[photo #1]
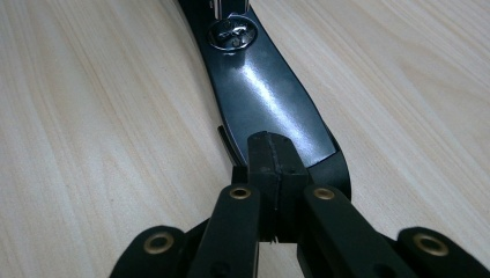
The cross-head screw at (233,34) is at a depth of 0.137 metres.
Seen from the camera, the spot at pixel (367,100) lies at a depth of 0.145 metres.
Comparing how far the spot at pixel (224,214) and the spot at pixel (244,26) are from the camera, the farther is the spot at pixel (244,26).
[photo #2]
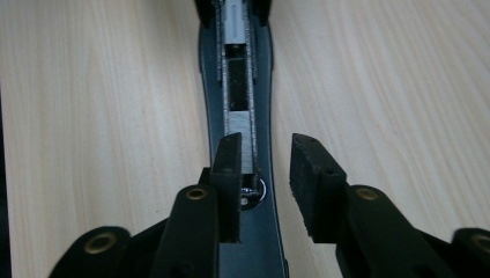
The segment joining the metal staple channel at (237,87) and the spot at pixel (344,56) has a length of 0.099 metres.
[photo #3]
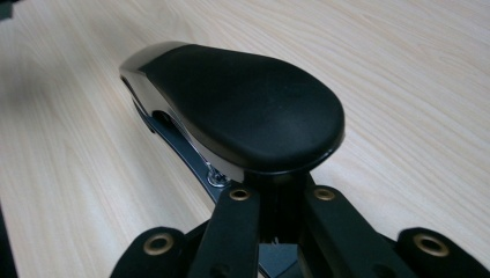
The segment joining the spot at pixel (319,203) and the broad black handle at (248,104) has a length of 0.040 metres.
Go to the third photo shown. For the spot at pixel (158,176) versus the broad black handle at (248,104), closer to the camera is the broad black handle at (248,104).
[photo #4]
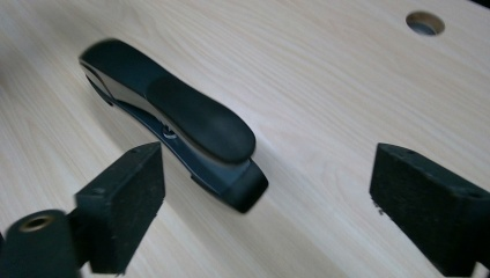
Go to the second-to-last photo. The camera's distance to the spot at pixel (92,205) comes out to 0.217 metres.
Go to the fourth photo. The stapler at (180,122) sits 0.181 metres from the camera.
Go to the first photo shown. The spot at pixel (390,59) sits 0.157 metres from the camera.
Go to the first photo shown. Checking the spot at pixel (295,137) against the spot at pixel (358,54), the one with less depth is the spot at pixel (295,137).
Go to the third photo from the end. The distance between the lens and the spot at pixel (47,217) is 0.165 metres.
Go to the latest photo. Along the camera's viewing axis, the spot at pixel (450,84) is 0.291 metres out.
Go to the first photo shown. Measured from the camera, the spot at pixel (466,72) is 0.155 metres away.
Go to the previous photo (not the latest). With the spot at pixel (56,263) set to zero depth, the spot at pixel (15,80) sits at 0.106 metres.
